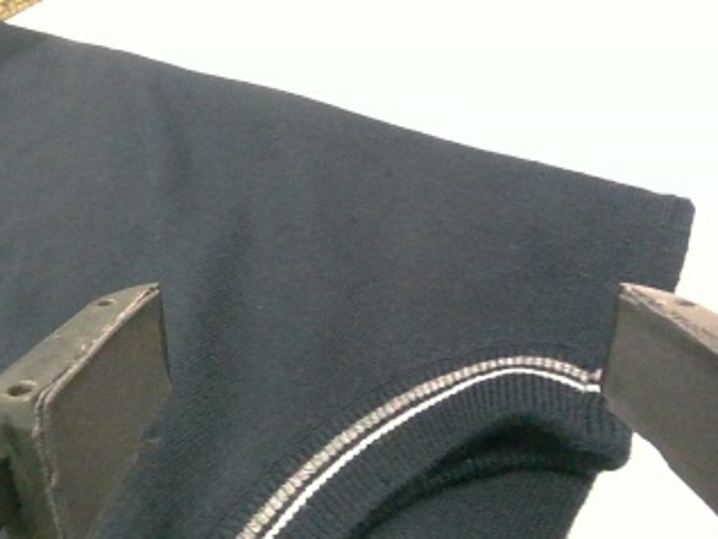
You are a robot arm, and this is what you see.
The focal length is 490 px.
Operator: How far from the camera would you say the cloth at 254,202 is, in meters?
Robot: 0.221 meters.
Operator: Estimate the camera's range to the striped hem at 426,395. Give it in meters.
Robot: 0.131 meters.
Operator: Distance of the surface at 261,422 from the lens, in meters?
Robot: 0.154 meters.
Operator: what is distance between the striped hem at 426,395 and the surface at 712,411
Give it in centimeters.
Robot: 6.8 centimeters.
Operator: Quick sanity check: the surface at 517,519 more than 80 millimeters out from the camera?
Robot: Yes.
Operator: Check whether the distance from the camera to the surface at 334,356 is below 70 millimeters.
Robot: No.
